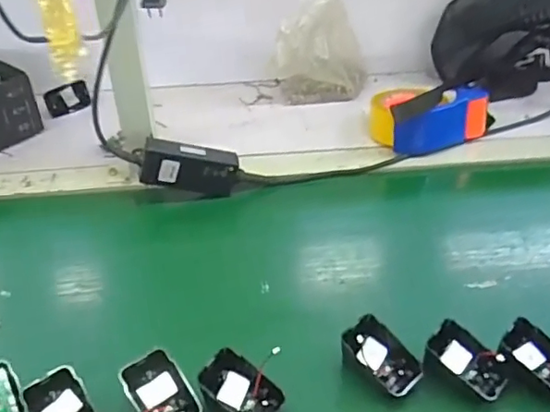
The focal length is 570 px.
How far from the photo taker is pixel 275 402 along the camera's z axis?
1.544ft

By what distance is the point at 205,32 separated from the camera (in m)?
0.992

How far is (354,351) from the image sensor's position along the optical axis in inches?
19.31

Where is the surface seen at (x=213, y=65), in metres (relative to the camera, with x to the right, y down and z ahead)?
(-0.108, -0.251, 1.003)

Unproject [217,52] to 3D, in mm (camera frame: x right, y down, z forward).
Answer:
(-102, -275, 1005)

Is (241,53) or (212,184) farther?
(241,53)

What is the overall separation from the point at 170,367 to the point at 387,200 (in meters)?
0.499

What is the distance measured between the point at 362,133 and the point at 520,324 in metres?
0.393

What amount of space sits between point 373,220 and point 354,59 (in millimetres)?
257

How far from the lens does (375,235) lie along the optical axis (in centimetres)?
92.2

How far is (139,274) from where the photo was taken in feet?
2.858

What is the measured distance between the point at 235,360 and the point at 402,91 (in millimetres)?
476

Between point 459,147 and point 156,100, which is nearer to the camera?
point 459,147

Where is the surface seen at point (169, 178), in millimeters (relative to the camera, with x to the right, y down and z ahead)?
(-126, -33, 677)

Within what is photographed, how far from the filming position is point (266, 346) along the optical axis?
96.9cm

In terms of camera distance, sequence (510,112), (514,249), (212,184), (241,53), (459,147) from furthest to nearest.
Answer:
(241,53), (510,112), (459,147), (212,184), (514,249)

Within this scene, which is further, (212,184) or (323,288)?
(323,288)

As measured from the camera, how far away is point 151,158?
0.665 metres

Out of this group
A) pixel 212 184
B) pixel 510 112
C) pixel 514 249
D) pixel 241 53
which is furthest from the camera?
pixel 241 53

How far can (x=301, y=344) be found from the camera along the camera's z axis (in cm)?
97.3

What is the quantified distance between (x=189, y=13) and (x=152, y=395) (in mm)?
702

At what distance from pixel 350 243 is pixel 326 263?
2.11 inches

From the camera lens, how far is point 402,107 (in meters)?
0.740
